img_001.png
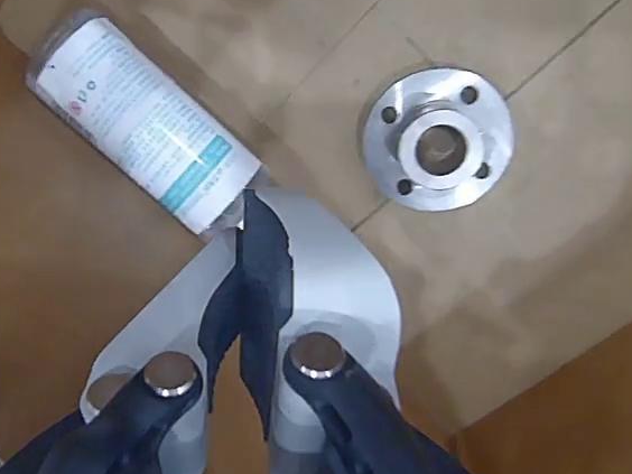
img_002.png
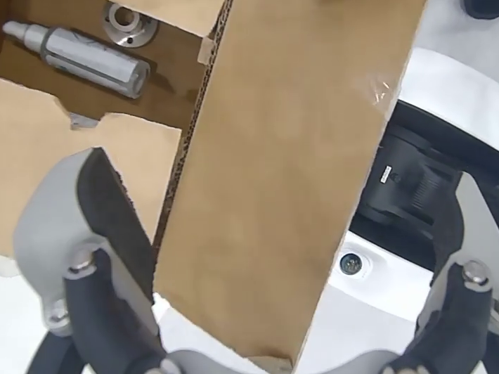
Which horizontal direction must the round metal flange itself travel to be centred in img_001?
Left.
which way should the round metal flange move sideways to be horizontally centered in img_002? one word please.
Right.
